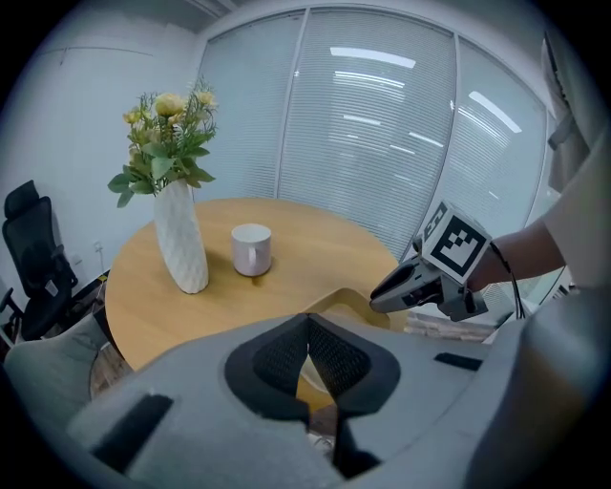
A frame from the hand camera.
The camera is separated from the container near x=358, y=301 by 10.1 inches.
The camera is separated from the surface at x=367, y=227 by 39.5 inches.
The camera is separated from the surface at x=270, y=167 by 39.3 inches.
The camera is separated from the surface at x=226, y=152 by 40.6 inches.
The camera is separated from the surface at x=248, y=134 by 36.1 inches.
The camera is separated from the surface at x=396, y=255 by 40.3 inches.
